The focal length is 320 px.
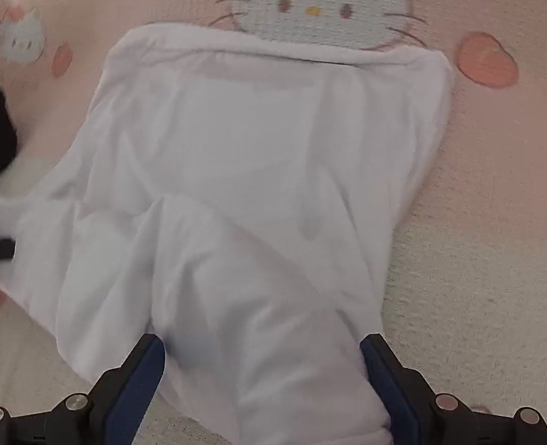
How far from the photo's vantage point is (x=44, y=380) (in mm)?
166

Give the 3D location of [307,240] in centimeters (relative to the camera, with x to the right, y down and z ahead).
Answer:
(1.8, 0.9, 16.8)

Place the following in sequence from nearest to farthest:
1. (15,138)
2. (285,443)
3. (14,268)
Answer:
1. (285,443)
2. (14,268)
3. (15,138)

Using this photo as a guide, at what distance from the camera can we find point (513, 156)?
18.4 cm

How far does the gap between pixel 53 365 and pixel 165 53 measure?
0.319 m

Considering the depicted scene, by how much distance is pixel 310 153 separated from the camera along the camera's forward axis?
0.652ft

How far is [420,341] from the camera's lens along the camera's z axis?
14.1 cm

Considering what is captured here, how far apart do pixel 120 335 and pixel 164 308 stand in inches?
1.19

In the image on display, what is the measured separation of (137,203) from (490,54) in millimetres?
354

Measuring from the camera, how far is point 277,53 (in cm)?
26.8

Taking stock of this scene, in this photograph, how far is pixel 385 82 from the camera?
0.219m

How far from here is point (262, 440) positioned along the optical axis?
0.073m

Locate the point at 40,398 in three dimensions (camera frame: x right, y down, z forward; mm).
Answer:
(-172, 125, 159)

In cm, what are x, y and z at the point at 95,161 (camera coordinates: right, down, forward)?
(-15.6, -5.7, 24.5)

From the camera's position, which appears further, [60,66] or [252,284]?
[60,66]

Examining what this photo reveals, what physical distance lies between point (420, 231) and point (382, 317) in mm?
56

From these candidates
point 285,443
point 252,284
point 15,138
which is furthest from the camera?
point 15,138

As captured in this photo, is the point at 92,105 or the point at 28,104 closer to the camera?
the point at 92,105

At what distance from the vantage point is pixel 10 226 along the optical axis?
184mm

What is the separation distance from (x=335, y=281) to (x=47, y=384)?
213mm

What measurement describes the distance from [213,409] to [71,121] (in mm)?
384

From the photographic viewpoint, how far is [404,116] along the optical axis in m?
0.198

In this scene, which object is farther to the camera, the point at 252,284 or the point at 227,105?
the point at 227,105
